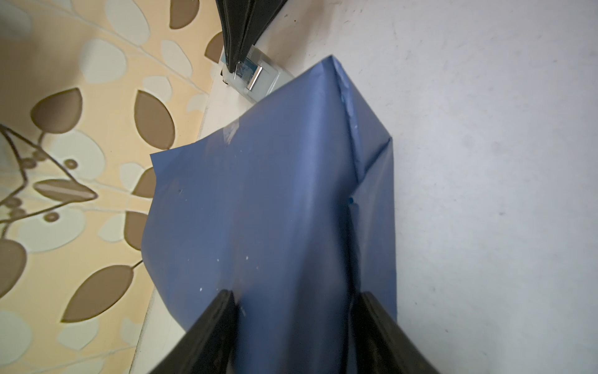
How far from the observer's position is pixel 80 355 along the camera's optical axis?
38.9 centimetres

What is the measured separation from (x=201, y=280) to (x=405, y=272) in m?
0.126

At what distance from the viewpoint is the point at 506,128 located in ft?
0.337

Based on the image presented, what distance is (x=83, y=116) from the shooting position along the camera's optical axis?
0.373m

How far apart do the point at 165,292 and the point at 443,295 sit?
196 millimetres

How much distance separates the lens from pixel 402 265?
121 millimetres

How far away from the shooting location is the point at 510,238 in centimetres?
9.3

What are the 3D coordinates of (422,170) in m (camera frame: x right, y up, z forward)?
(0.075, 0.009, 0.126)

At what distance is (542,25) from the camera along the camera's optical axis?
0.103m

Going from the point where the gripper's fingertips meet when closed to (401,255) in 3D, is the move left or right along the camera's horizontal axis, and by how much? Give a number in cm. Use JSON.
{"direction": "right", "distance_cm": 6.1}

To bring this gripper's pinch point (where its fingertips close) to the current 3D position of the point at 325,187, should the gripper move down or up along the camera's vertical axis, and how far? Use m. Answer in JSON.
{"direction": "up", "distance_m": 0.051}

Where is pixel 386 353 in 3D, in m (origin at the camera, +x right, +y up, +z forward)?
(0.029, -0.051, 0.067)

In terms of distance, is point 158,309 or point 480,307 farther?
point 158,309

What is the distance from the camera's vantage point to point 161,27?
0.444m

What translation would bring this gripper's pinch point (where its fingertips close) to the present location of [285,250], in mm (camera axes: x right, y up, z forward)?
(-4, 26, -9)

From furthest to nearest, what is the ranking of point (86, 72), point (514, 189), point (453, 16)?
point (86, 72), point (453, 16), point (514, 189)

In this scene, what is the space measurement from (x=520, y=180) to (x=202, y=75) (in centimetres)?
58.3

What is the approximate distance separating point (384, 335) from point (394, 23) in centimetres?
20.2

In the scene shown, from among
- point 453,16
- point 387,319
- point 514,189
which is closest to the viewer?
point 387,319

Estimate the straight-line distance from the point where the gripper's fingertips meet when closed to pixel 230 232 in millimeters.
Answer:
55

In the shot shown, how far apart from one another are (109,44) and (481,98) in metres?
0.572

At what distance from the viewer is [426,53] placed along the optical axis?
14.2 cm

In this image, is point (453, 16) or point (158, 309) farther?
point (158, 309)

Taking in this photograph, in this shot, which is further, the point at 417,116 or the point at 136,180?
the point at 136,180

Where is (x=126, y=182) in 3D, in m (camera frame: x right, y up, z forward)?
(-0.347, 0.008, 0.419)

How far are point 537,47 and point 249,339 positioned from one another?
18.4 centimetres

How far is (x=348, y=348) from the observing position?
8.6 cm
